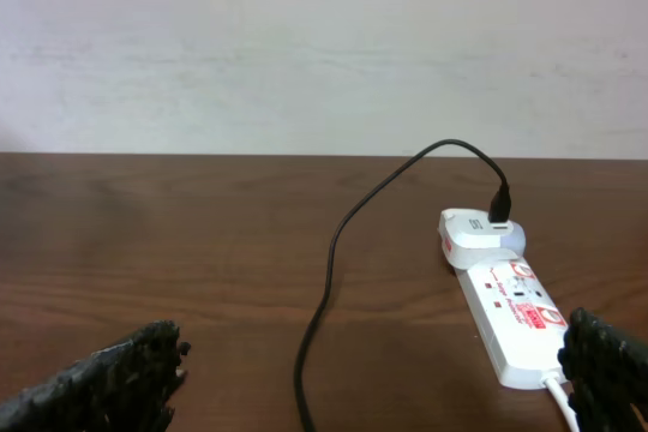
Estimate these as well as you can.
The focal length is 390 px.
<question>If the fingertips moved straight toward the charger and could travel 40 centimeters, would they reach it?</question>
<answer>yes</answer>
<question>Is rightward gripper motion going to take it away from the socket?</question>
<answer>no</answer>
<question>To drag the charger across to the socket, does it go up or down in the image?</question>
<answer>down</answer>
